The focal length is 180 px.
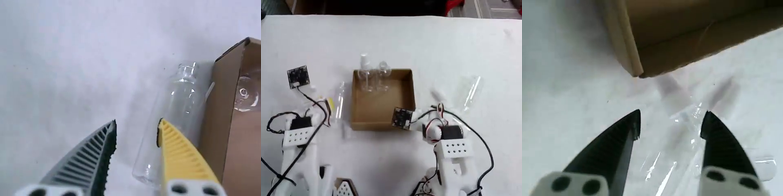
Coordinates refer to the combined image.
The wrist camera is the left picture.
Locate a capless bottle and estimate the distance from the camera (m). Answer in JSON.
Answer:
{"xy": [179, 110], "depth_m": 0.181}

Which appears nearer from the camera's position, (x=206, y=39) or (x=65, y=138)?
(x=65, y=138)

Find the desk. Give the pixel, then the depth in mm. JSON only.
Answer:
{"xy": [61, 61], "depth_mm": 179}

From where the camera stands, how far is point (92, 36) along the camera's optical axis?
18.8 centimetres

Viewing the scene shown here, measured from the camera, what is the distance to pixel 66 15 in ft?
0.624

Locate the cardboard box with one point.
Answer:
(229,134)

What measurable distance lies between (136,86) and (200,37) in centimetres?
8.9

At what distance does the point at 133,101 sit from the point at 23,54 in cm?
11.4

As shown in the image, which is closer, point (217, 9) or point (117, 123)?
point (117, 123)

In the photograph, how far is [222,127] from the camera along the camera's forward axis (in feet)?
0.463

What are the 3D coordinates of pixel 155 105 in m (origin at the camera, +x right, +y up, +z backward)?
(0.024, -0.007, -0.180)

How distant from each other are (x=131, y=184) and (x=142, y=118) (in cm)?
6.0

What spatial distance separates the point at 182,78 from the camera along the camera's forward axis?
0.188 meters

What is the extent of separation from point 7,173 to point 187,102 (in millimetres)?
174

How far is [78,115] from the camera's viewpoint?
0.171m

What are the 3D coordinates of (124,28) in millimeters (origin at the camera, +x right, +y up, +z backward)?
(-7, 74, -193)

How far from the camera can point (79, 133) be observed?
168 mm

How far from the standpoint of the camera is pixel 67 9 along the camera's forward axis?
0.191 metres

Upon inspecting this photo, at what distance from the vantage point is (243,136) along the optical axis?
18.1 cm
